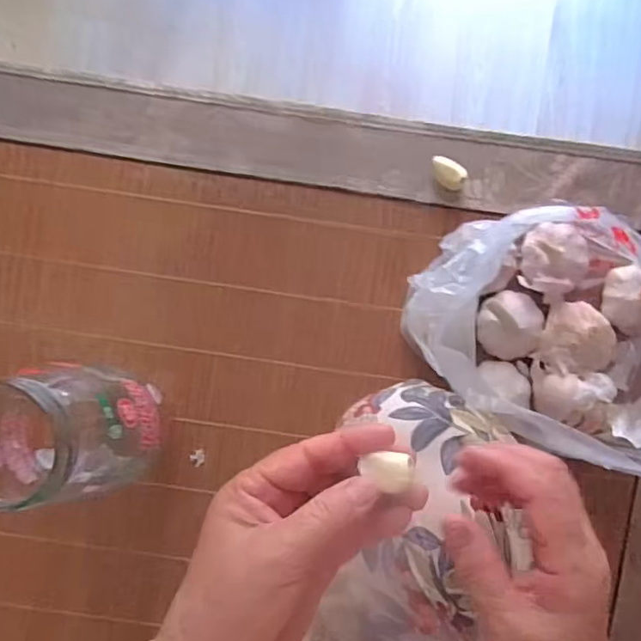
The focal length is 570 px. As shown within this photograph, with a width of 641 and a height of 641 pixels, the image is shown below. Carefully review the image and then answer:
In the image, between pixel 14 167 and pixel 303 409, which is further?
pixel 14 167

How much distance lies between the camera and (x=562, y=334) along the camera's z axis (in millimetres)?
414

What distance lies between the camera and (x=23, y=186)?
1.807ft

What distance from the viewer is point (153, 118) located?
0.526 m

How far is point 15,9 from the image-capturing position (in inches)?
47.20

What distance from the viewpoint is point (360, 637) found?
34.1 cm

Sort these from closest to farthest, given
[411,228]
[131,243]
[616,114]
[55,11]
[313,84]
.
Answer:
1. [411,228]
2. [131,243]
3. [616,114]
4. [313,84]
5. [55,11]

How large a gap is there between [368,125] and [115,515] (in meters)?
0.398

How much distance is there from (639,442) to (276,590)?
0.974ft

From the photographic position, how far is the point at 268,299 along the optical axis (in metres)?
0.500

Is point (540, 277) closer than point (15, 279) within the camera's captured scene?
Yes

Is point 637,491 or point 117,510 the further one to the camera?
point 117,510

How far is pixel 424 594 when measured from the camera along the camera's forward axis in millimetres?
331

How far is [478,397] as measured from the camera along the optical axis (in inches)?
15.24

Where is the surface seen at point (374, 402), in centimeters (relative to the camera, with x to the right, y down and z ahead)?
(3.9, 5.9, 39.0)

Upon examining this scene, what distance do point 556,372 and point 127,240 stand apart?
14.78 inches

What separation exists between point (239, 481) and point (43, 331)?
1.086ft

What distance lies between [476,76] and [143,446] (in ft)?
2.787

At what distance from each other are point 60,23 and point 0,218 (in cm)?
77.9

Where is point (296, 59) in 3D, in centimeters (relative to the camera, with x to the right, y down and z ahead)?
(-2.9, -44.1, 105.4)

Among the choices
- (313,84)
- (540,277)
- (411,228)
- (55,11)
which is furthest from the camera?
(55,11)

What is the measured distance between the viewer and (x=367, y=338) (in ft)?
1.590

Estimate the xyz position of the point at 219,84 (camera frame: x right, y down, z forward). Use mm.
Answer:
(-160, -398, 1077)
